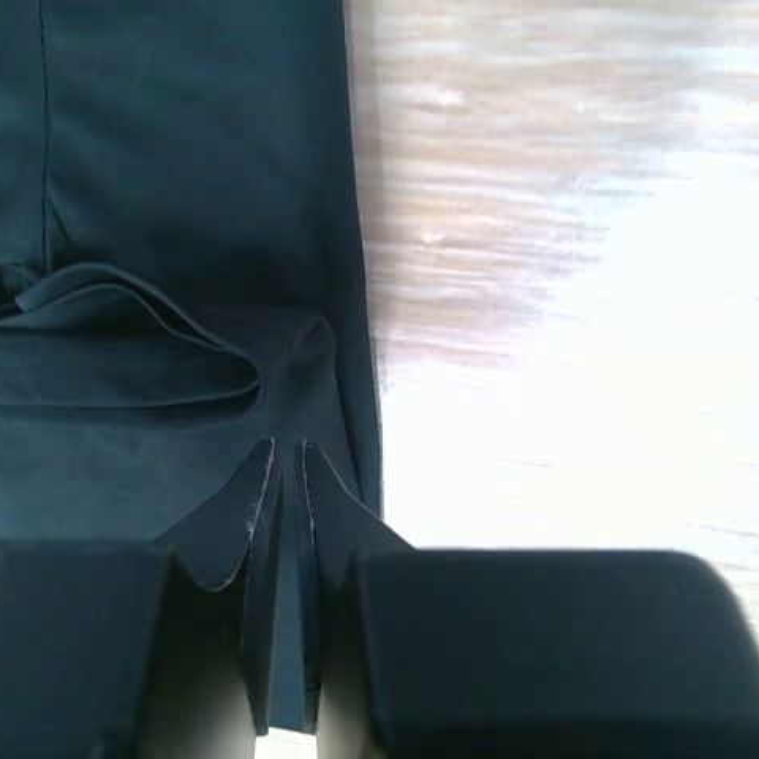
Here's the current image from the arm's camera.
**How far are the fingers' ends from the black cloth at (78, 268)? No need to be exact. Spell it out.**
eighty-two millimetres

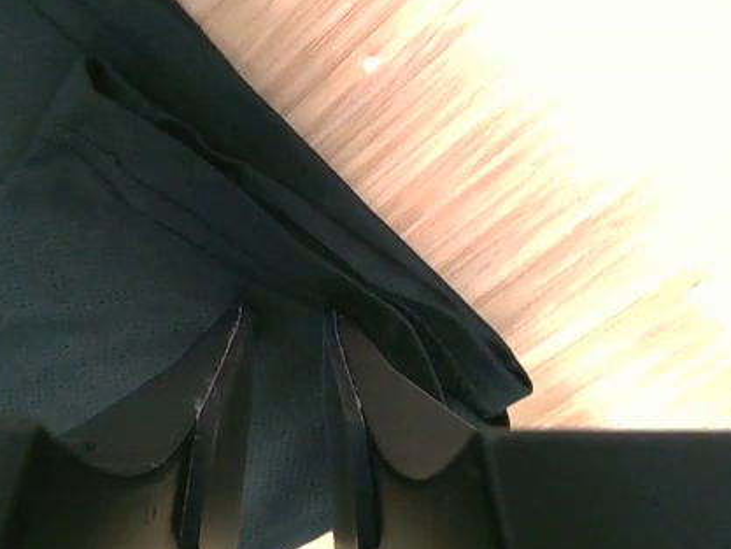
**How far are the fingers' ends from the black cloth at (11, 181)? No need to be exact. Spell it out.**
sixty-six millimetres

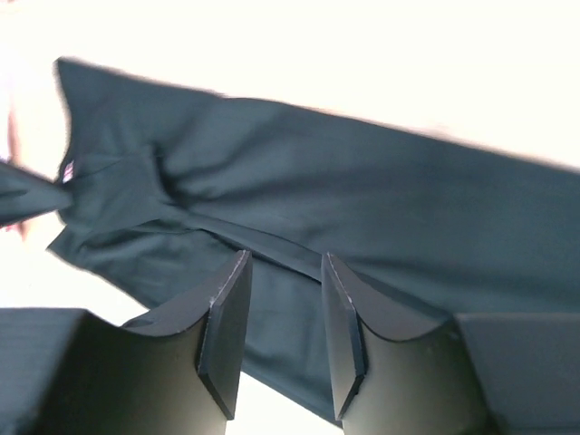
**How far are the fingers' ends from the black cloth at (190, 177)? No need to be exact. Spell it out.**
one hundred seventy-eight millimetres

